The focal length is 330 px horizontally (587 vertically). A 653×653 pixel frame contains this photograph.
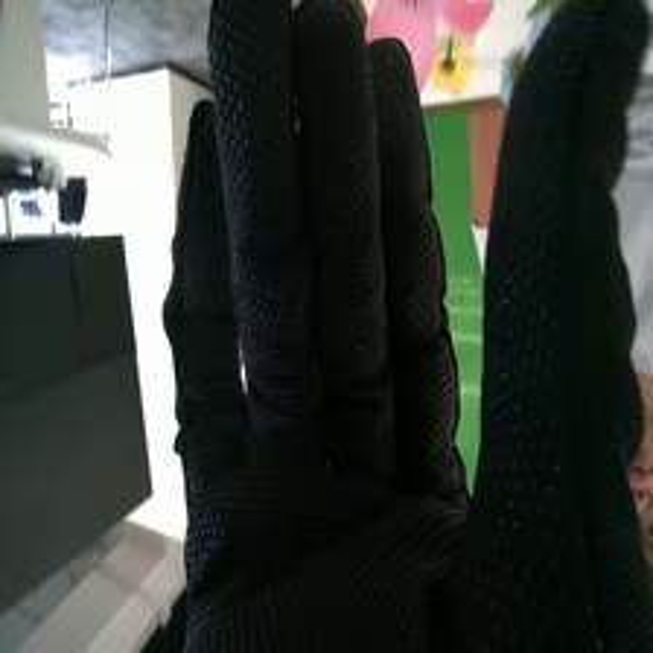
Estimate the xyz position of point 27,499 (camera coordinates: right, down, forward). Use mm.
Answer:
(-521, 170, 565)

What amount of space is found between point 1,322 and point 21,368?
0.170 feet

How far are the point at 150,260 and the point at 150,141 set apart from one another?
1.687 feet

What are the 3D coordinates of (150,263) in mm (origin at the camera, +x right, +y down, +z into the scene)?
(-1419, -271, 2594)

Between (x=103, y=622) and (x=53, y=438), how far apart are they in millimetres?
2250

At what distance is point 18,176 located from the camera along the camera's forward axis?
0.601 metres

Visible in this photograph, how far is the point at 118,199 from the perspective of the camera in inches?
101.98

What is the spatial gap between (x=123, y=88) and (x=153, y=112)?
0.271m

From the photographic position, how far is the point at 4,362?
54.7 cm

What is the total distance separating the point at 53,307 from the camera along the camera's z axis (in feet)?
2.008

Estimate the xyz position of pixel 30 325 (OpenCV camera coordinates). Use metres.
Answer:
(-0.530, 0.000, 0.580)

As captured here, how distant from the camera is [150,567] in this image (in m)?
2.598

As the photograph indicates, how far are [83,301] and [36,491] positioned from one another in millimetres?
208

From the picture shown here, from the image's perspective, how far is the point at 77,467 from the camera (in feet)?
2.067

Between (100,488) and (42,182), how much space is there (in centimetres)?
35.2

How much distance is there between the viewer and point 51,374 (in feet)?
1.972

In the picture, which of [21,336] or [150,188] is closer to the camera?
[21,336]

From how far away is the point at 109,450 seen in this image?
0.683 m

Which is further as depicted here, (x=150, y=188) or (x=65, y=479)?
(x=150, y=188)

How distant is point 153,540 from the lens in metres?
2.754

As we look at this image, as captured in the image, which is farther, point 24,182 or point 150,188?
point 150,188
